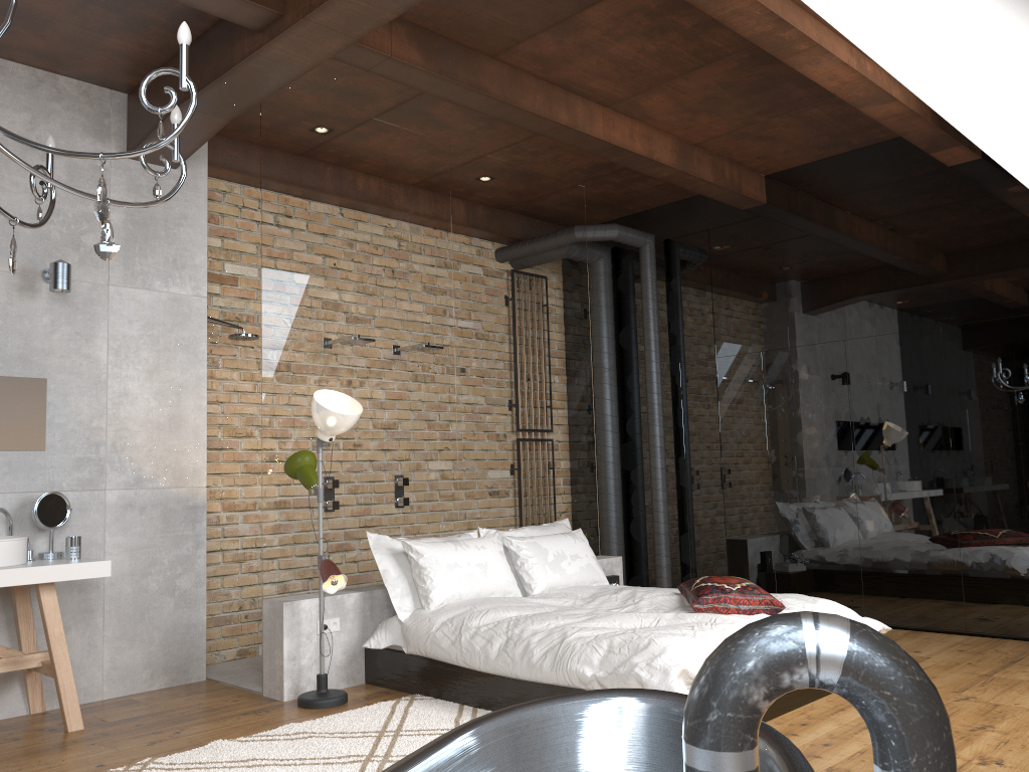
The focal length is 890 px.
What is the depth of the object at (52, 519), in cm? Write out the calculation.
Edge pixels: (57, 491), (40, 558)
Physical size ≈ 35.0 cm
Apparent size = sqrt((57 - 40)^2 + (558 - 491)^2) = 69 px
Depth = focal length * physical size / apparent size = 890 * 35.0 / 69 = 451.4 cm
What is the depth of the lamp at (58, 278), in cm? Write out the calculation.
Edge pixels: (57, 260), (57, 292)
Physical size ≈ 16.8 cm
Apparent size = 292 - 260 = 32 px
Depth = focal length * physical size / apparent size = 890 * 16.8 / 32 = 467.2 cm
